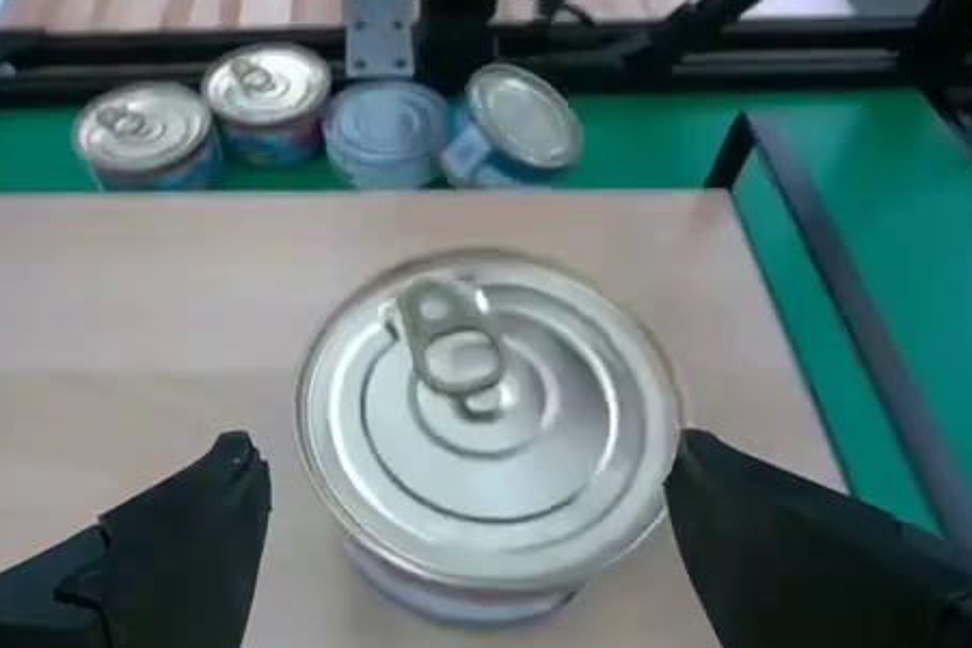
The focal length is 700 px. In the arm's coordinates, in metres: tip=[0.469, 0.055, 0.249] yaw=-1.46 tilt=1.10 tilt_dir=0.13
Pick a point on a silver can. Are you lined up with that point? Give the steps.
Silver can: pixel (484, 439)
Spot straight below the gripper: (464, 571)
Error right in the picture ≈ 0.006 m
Error up in the picture ≈ 0.027 m
Picture right, in the arm's axes = (cos(yaw), sin(yaw)) = (cos(-1.46), sin(-1.46)) = (0.111, -0.994)
Picture up, in the arm's axes = (-sin(yaw), cos(yaw)) = (0.994, 0.111)
Move = error right × picture right + error up × picture up = 0.006 × (0.111, -0.994) + 0.027 × (0.994, 0.111) = (0.028, -0.003) m
Target = tip + move = (0.469, 0.055) + (0.028, -0.003) = (0.497, 0.052) m
Length of the move = √(0.028² + (-0.003)²) = 0.028 m
Lined up (within 0.02 m)? 0.028 ≥ 0.02, so no
